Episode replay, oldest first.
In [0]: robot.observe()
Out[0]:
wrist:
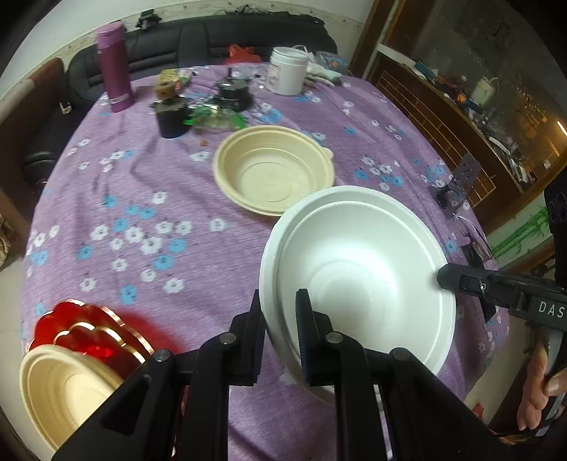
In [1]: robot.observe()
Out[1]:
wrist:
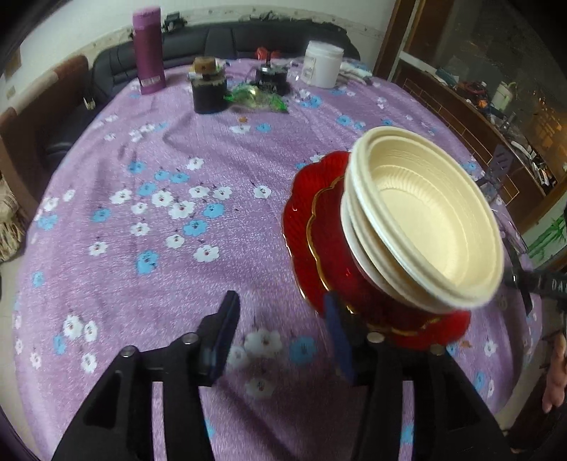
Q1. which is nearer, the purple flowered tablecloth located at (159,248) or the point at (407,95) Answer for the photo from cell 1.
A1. The purple flowered tablecloth located at (159,248) is closest.

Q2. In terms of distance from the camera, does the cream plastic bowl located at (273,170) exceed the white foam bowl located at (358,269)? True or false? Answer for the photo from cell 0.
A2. true

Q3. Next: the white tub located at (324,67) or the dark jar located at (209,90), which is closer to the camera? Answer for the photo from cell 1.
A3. The dark jar is closest.

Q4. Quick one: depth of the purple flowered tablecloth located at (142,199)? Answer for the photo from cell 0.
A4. I'd estimate 24.2 centimeters.

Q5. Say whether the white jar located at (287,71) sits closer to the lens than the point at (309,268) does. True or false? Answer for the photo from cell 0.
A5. false

